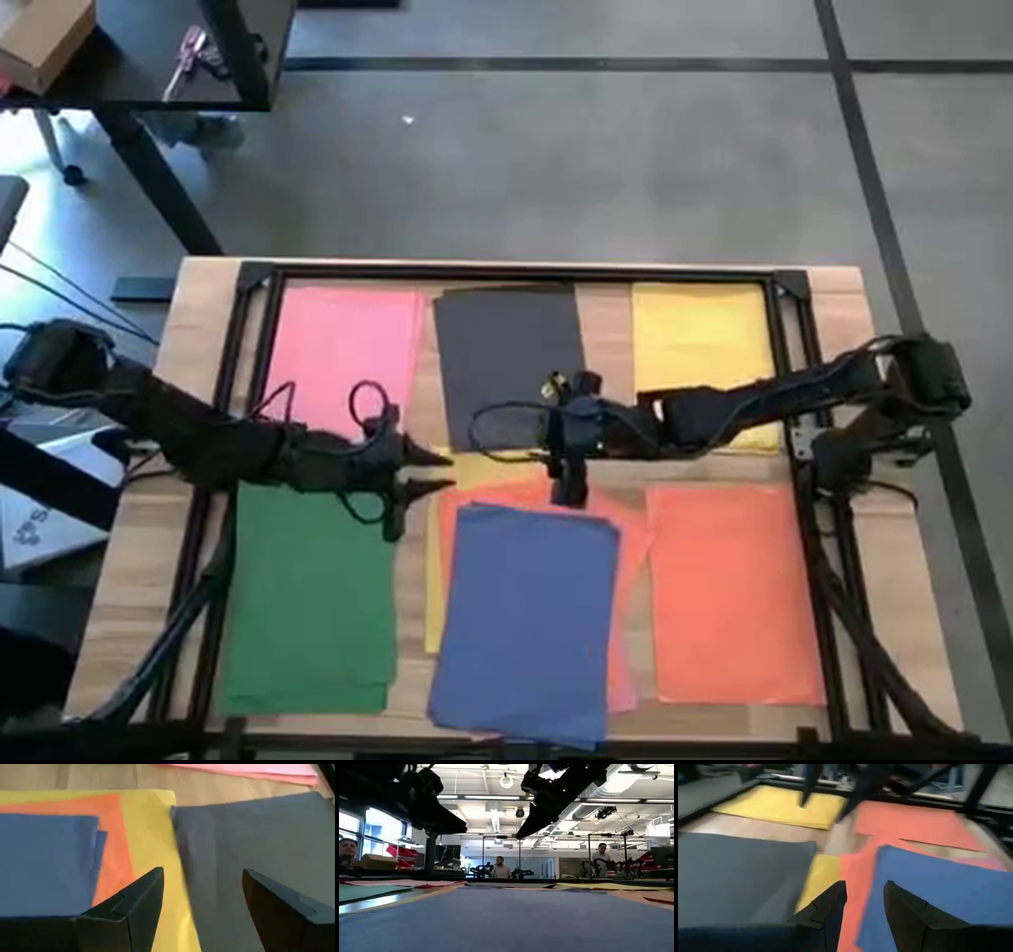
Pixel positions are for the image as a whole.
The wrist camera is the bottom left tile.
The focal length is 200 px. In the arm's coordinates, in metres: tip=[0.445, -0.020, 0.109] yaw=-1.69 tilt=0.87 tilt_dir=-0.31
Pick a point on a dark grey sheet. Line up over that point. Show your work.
Dark grey sheet: pixel (266, 854)
Where the gripper would land: (172, 910)
Error right in the picture ≈ 0.128 m
Error up in the picture ≈ 0.079 m
Picture right, in the arm's axes = (cos(yaw), sin(yaw)) = (cos(-1.69), sin(-1.69)) = (-0.119, -0.993)
Picture up, in the arm's axes = (-sin(yaw), cos(yaw)) = (0.993, -0.119)
Move = error right × picture right + error up × picture up = 0.128 × (-0.119, -0.993) + 0.079 × (0.993, -0.119) = (0.063, -0.137) m
New position = tip + move = (0.445, -0.020) + (0.063, -0.137) = (0.508, -0.157) m
Length of the move = √(0.063² + (-0.137)²) = 0.151 m
Lined up to begin with (within 0.02 m)? 0.151 ≥ 0.02, so no
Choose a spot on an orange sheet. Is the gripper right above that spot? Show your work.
Orange sheet: pixel (109, 848)
Where the gripper would land: (172, 910)
Error right in the picture ≈ -0.074 m
Error up in the picture ≈ 0.065 m
Picture right, in the arm's axes = (cos(yaw), sin(yaw)) = (cos(-1.69), sin(-1.69)) = (-0.119, -0.993)
Picture up, in the arm's axes = (-sin(yaw), cos(yaw)) = (0.993, -0.119)
Move = error right × picture right + error up × picture up = -0.074 × (-0.119, -0.993) + 0.065 × (0.993, -0.119) = (0.073, 0.066) m
New position = tip + move = (0.445, -0.020) + (0.073, 0.066) = (0.518, 0.046) m
Length of the move = √(0.073² + 0.066²) = 0.098 m
Lined up (within 0.02 m)? 0.098 ≥ 0.02, so no
